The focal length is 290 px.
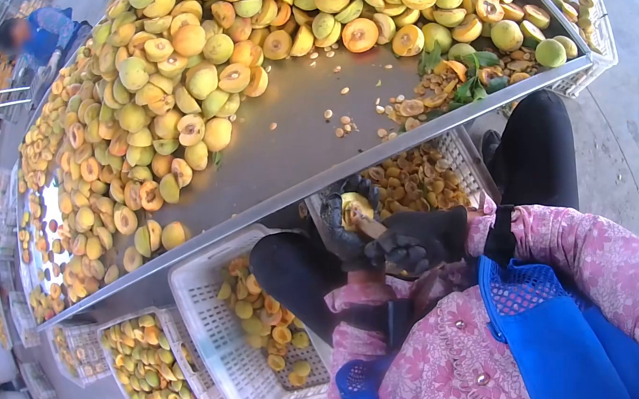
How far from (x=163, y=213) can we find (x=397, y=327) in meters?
0.525

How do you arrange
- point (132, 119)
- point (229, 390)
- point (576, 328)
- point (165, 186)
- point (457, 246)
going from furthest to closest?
1. point (229, 390)
2. point (165, 186)
3. point (132, 119)
4. point (457, 246)
5. point (576, 328)

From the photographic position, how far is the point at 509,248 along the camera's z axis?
0.910ft

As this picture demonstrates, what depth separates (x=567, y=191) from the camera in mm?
334

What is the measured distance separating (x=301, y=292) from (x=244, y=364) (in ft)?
1.780

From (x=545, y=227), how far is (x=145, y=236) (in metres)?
0.681

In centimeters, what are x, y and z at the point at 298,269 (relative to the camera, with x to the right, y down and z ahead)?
(-3.2, 10.1, 41.4)

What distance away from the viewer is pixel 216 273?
86.6 cm

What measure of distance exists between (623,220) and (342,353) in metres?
1.034

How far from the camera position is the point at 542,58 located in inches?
13.01

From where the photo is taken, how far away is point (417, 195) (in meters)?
0.671

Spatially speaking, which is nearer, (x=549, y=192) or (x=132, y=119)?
(x=549, y=192)

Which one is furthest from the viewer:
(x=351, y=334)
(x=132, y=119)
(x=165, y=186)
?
(x=165, y=186)

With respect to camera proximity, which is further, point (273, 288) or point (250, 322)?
point (250, 322)

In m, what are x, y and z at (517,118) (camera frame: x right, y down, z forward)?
(0.332, -0.137, 0.393)

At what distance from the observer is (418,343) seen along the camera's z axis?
0.266m

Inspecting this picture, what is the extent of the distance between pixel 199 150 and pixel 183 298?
0.439 metres

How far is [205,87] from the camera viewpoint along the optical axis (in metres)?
0.478

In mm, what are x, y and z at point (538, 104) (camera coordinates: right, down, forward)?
(342, -150, 342)

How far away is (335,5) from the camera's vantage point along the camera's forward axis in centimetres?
40.9

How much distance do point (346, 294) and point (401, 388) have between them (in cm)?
17.5

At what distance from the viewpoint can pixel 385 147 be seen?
15.53 inches

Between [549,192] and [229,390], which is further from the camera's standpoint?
[229,390]
